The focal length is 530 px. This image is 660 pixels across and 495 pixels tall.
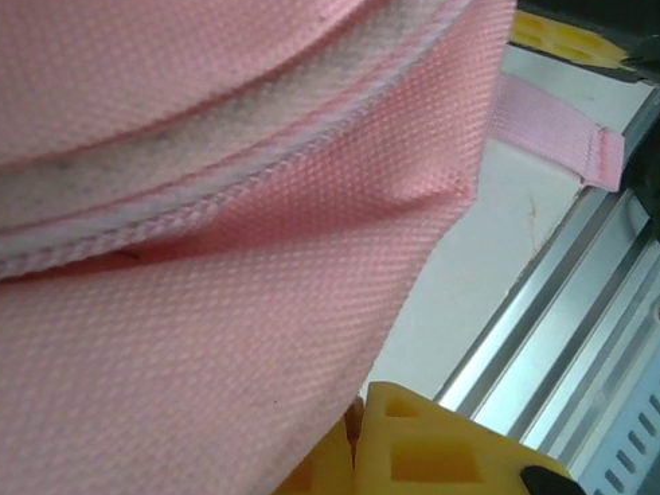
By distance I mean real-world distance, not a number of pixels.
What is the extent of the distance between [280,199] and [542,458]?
47 mm

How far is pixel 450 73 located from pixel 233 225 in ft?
0.112

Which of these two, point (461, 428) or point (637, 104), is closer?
point (461, 428)

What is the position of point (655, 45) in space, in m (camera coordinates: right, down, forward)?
(0.060, -0.038, 0.093)

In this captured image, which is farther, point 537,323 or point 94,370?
point 537,323

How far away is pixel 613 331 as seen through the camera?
246 millimetres

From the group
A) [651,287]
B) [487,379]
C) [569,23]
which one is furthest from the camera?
[651,287]

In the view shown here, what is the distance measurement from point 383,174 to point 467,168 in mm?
12

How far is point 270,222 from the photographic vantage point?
0.062 meters

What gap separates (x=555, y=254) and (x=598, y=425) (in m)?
0.086

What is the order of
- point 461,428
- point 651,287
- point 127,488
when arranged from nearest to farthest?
point 127,488 < point 461,428 < point 651,287

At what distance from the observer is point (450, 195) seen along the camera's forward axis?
6.8cm

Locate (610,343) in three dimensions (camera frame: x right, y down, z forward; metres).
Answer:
(0.132, 0.045, 0.245)

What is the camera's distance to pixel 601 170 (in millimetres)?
234

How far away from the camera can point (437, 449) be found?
0.072 meters

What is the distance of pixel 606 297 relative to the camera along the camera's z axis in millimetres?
242

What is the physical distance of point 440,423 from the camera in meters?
0.077

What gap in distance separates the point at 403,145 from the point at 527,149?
0.555ft

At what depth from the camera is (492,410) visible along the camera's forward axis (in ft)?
0.712

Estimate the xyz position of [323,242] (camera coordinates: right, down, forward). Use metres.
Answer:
(-0.001, -0.001, 0.062)

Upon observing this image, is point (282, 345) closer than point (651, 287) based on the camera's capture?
Yes

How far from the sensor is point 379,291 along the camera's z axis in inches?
2.46
